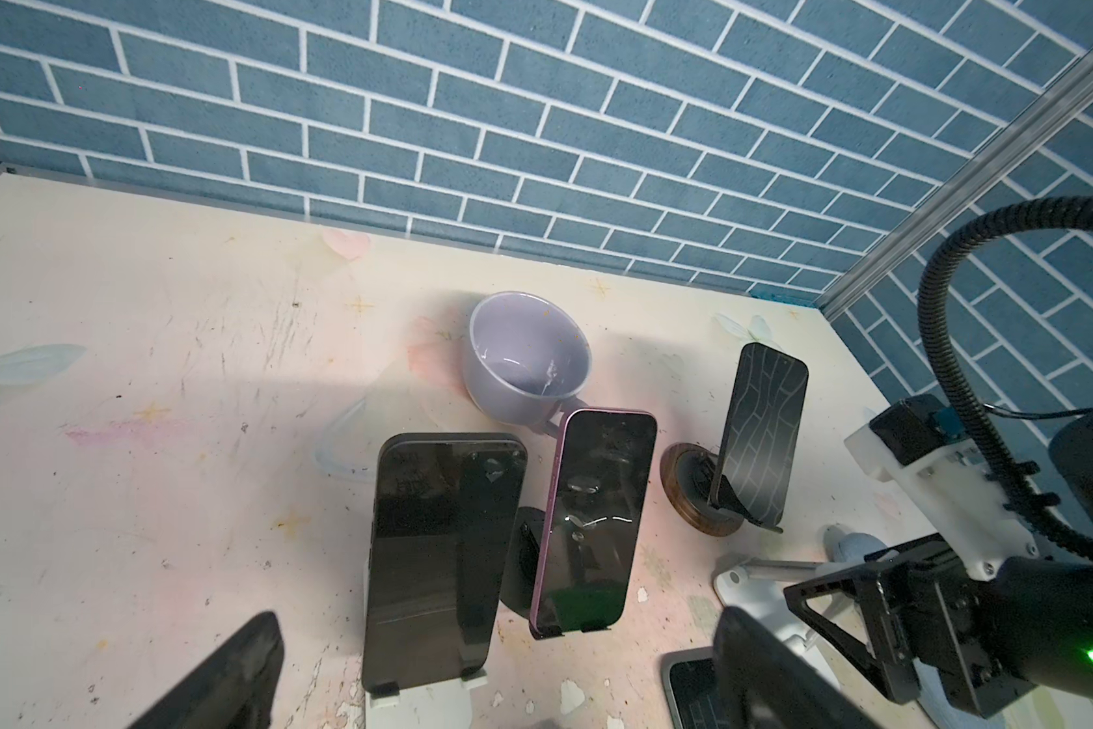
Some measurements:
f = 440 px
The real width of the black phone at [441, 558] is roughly 7.1 centimeters.
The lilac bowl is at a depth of 45.6 centimeters.
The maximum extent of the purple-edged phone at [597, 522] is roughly 14.6 centimeters.
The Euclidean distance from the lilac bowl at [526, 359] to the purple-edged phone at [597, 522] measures 19.9 centimeters.
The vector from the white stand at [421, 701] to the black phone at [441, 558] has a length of 12.6 centimeters.
